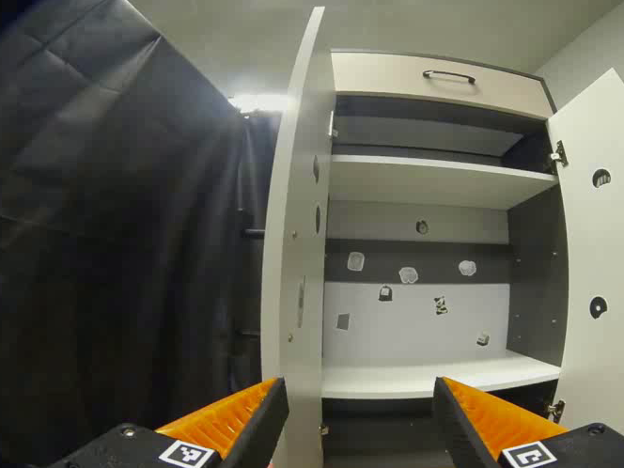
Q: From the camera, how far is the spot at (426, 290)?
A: 67.6 cm.
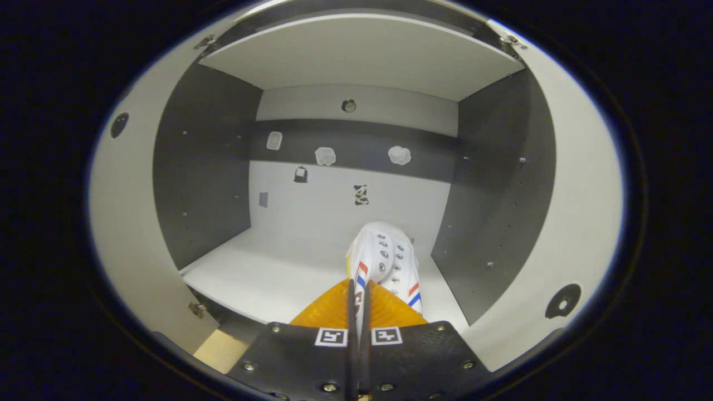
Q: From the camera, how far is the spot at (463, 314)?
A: 19.6 cm.
